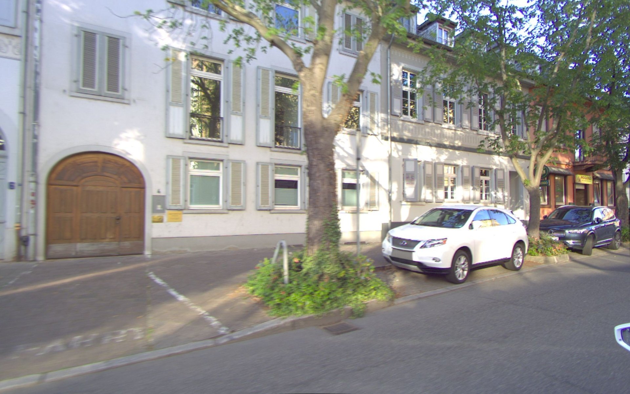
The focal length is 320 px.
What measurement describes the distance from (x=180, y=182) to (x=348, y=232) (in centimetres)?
631

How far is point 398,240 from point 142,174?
7272 mm

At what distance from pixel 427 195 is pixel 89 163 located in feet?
41.3

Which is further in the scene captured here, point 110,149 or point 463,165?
point 463,165

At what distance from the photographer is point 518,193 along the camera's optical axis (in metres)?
18.3

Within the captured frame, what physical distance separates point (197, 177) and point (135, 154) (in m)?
1.79

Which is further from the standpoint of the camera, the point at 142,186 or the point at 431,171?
the point at 431,171

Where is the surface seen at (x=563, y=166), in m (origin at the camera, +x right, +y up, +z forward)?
(15.62, 1.97, 20.47)

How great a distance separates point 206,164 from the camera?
33.7ft

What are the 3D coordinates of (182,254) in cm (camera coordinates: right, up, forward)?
(-374, -147, 894)

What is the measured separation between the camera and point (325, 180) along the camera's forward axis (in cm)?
550

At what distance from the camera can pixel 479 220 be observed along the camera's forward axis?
856 cm

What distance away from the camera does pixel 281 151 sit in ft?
37.1

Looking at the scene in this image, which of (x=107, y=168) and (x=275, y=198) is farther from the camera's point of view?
(x=275, y=198)

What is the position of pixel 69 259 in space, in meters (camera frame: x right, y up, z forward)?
(-6.04, -1.42, 7.88)

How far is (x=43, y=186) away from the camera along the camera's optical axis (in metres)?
8.23

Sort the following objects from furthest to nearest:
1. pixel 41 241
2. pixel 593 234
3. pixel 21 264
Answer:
pixel 593 234 > pixel 41 241 > pixel 21 264

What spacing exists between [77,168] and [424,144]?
12876mm

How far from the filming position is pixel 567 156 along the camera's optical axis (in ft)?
68.5

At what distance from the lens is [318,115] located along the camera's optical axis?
5554 millimetres

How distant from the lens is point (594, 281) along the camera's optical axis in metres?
6.88

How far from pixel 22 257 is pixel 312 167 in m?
7.65

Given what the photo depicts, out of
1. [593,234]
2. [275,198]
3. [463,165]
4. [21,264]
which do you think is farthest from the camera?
[463,165]
